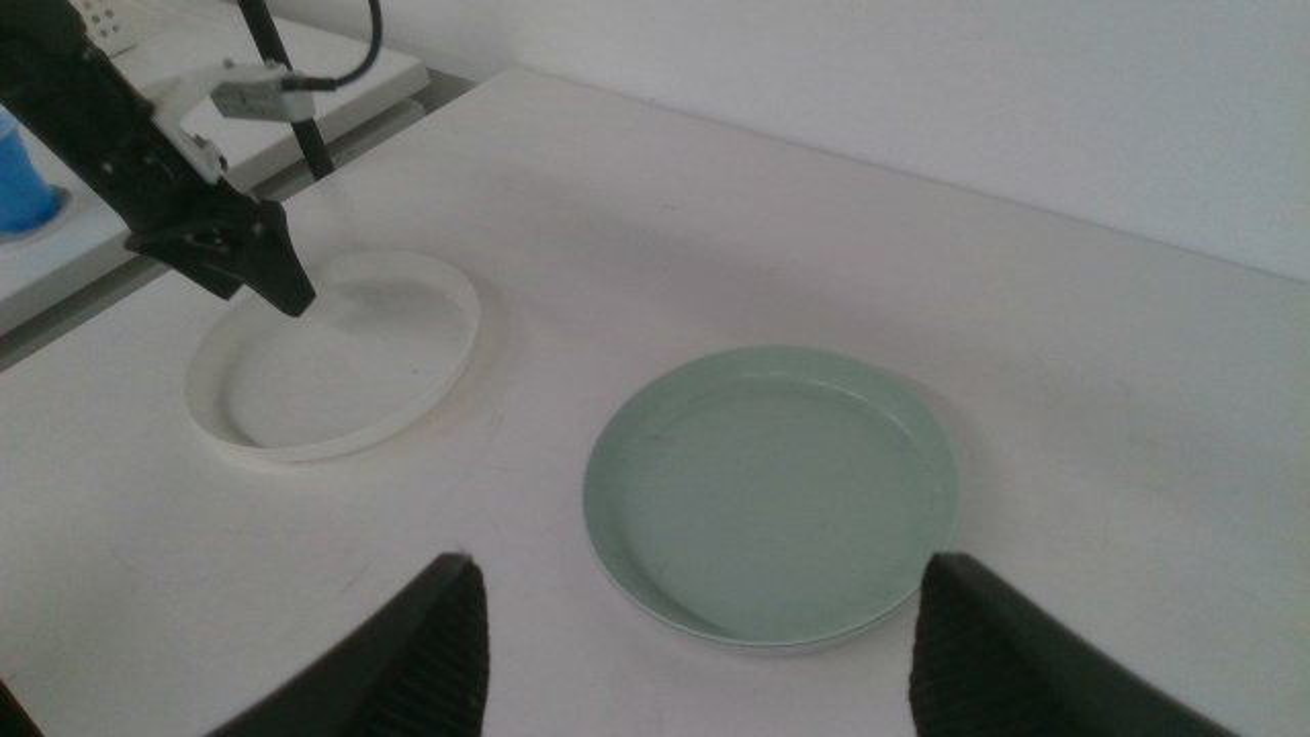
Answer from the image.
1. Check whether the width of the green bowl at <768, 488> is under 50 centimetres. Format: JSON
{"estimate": true}
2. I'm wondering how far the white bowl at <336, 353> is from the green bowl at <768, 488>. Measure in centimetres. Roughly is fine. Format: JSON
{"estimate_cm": 31}
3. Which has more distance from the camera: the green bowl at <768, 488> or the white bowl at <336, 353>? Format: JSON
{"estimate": "white bowl"}
